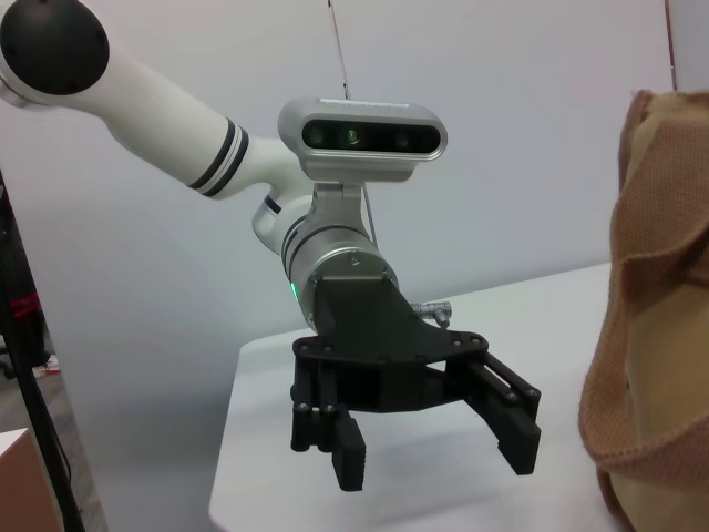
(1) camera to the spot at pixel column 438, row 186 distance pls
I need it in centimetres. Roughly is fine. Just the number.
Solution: 84
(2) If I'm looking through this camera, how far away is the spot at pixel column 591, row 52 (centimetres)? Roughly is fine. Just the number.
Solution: 83
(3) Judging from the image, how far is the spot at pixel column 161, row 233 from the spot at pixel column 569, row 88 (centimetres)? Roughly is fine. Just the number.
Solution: 53
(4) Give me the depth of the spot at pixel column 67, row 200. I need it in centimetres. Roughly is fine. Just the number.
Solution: 77
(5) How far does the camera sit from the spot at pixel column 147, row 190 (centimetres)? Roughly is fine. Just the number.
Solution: 78
